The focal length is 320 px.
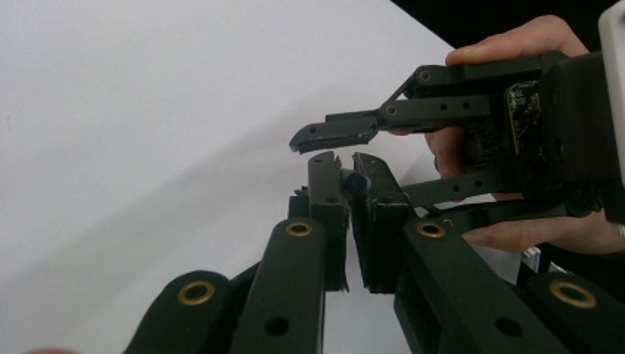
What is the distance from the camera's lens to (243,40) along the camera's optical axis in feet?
0.979

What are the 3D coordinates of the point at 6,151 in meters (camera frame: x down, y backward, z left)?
(-0.014, -0.175, 0.168)

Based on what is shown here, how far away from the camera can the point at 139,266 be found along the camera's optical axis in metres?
0.169

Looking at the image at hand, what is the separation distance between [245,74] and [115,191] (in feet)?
0.472

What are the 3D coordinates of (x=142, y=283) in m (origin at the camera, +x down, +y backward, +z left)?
(0.055, -0.165, 0.088)

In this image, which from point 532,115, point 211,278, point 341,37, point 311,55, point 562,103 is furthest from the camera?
point 341,37

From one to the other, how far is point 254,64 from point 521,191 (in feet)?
0.761

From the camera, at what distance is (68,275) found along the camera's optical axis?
0.155 m

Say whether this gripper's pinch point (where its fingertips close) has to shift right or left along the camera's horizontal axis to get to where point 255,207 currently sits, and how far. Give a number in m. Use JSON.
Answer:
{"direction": "left", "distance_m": 0.047}

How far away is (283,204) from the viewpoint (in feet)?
0.722

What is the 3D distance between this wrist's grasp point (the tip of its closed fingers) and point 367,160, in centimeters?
1.3

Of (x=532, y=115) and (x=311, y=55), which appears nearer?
(x=532, y=115)

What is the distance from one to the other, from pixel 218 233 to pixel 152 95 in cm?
11.6

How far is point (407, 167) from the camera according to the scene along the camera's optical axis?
0.939ft

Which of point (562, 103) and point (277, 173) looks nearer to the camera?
point (562, 103)

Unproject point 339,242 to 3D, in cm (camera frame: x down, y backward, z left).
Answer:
(1.7, -8.3, -0.7)

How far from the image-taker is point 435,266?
0.205 ft

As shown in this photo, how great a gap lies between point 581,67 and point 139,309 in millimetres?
207

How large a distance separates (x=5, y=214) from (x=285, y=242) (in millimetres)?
172

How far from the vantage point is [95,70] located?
8.80 inches

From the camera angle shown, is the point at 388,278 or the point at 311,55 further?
the point at 311,55

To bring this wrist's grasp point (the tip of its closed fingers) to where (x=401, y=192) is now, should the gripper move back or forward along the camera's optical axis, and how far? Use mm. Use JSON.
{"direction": "back", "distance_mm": 25}

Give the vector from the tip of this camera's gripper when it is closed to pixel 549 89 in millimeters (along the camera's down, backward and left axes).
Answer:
(-33, -2, -75)

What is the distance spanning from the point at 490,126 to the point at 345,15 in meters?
0.301

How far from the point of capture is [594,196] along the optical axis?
0.402 feet

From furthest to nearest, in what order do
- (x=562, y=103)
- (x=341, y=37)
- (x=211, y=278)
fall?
(x=341, y=37)
(x=562, y=103)
(x=211, y=278)

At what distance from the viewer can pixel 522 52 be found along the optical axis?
5.46 inches
